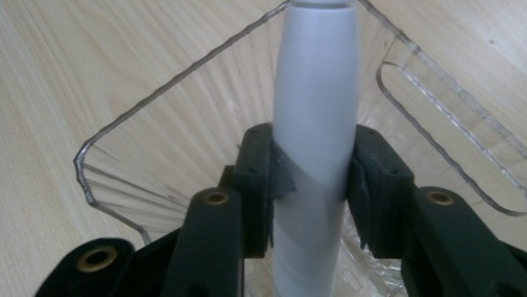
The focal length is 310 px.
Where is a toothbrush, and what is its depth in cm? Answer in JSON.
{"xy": [315, 109], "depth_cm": 8.3}
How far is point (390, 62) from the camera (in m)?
0.213
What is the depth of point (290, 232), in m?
0.095
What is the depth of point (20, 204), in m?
0.181
